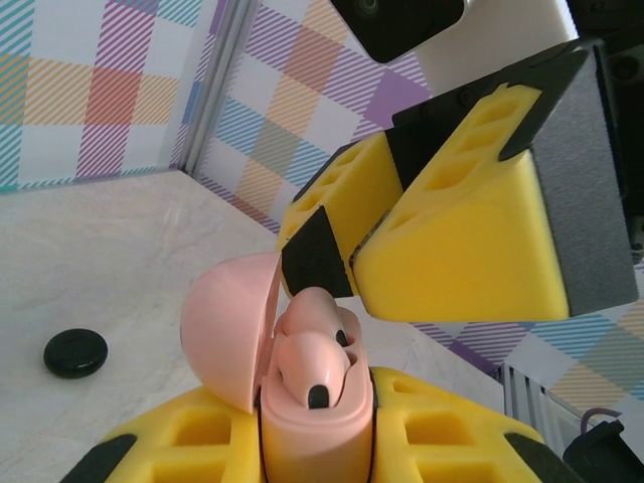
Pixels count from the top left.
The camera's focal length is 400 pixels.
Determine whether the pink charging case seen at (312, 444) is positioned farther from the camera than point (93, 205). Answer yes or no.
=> no
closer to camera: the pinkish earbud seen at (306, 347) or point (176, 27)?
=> the pinkish earbud seen at (306, 347)
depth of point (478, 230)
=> 7.2 centimetres
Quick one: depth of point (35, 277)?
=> 41.4 centimetres
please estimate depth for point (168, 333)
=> 42.9 centimetres
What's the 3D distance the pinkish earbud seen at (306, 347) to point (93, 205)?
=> 59.3 centimetres
